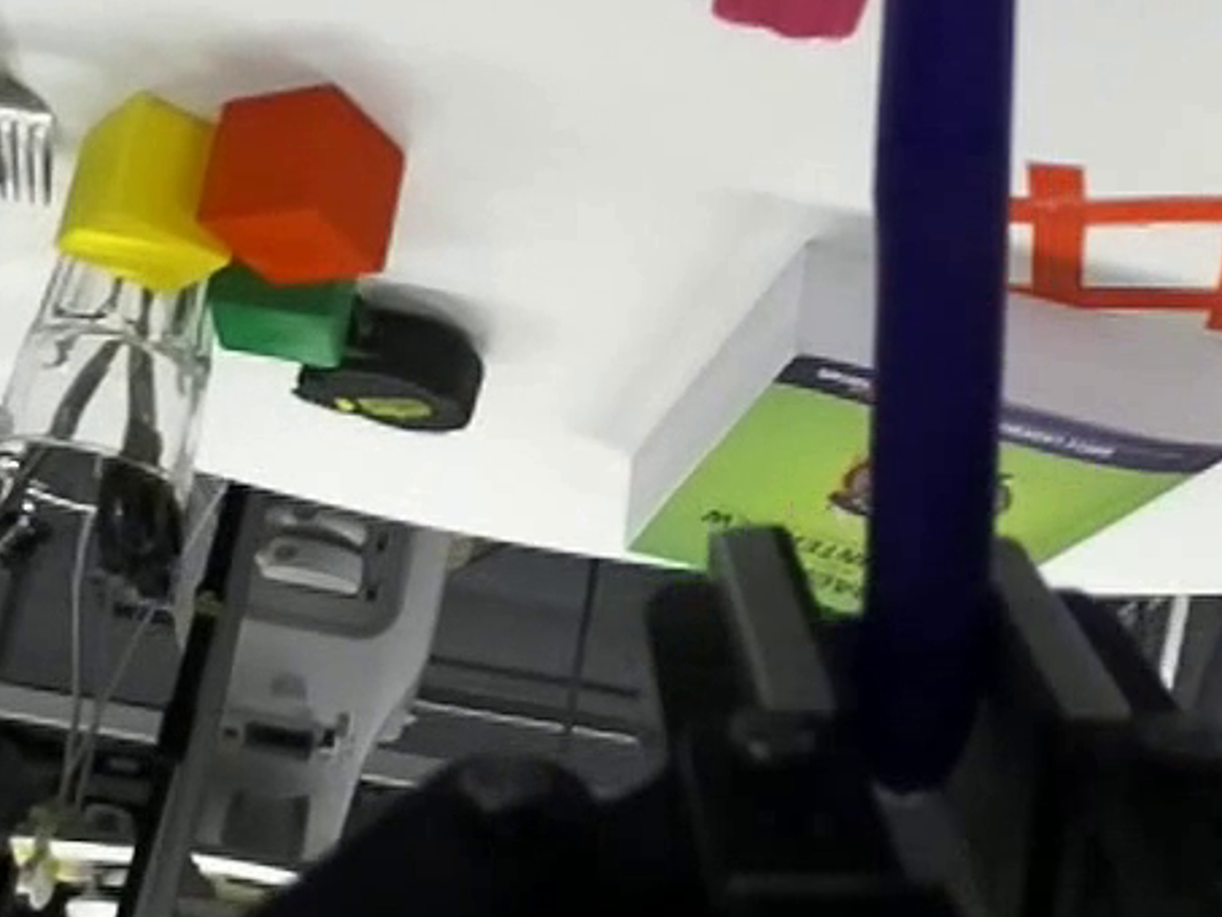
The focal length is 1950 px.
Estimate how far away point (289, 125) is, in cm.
67.0
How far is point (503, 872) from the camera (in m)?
0.110
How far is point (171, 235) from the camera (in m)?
0.685
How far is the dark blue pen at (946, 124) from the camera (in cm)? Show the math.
Actual size ≈ 1.0 cm
Endpoints: (878, 122), (1013, 127)
Size in the image = √((1013 − 878)² + (127 − 122)²) = 135 px
Distance from the camera = focal length × actual size ÷ size in the image = 1950 × 1.0 ÷ 135 = 14.4 cm
